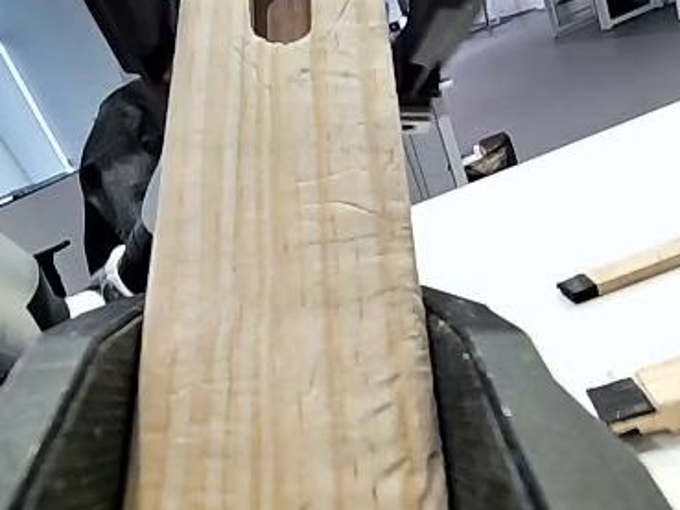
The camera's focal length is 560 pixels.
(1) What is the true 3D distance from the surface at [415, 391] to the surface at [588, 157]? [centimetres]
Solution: 70.3
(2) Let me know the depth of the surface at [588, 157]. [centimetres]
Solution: 70.9
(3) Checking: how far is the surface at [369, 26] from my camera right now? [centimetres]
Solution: 10.8
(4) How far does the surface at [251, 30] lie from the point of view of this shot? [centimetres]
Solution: 10.5
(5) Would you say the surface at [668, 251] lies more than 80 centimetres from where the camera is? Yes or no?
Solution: no
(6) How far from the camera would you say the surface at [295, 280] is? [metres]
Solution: 0.084
